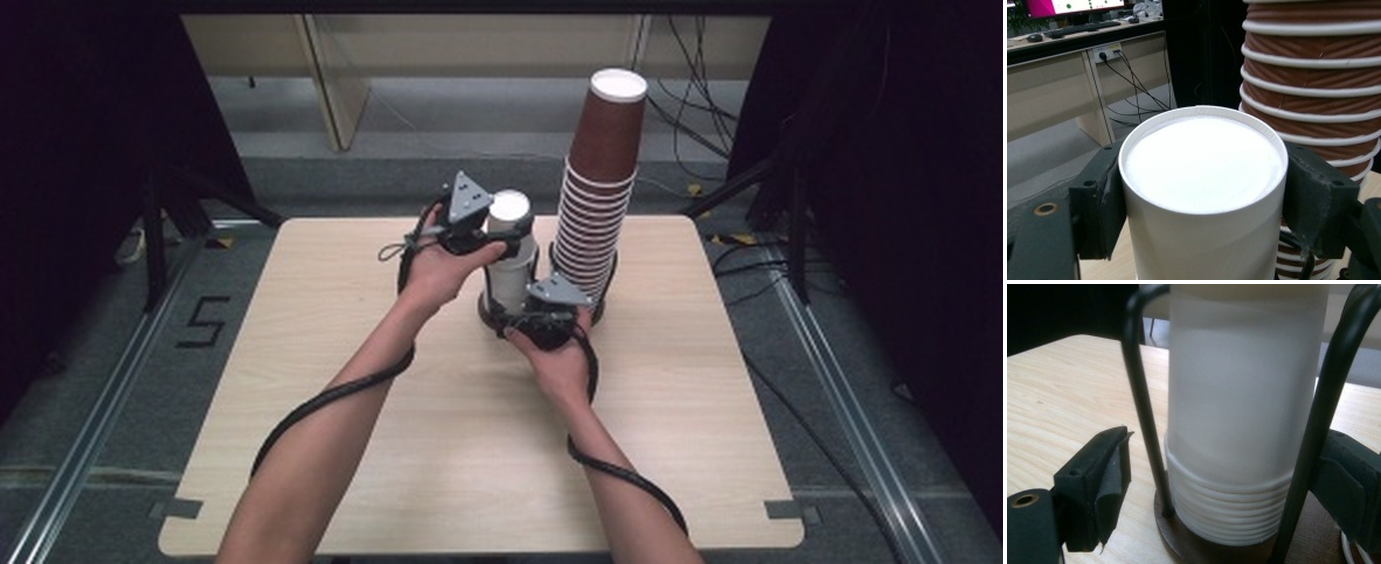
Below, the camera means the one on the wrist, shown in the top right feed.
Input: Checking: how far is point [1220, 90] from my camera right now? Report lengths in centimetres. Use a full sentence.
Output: The depth of point [1220, 90] is 126.0 centimetres.
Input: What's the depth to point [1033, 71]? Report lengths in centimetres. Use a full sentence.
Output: The depth of point [1033, 71] is 120.4 centimetres.
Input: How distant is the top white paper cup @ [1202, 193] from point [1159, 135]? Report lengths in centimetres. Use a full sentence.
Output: distance from point [1159, 135] to the top white paper cup @ [1202, 193] is roughly 3.2 centimetres
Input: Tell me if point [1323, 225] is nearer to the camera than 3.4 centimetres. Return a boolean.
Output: false
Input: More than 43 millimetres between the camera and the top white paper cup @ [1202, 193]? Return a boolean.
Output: true
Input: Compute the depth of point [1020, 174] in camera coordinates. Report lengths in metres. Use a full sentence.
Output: The range from the camera to point [1020, 174] is 1.548 metres.
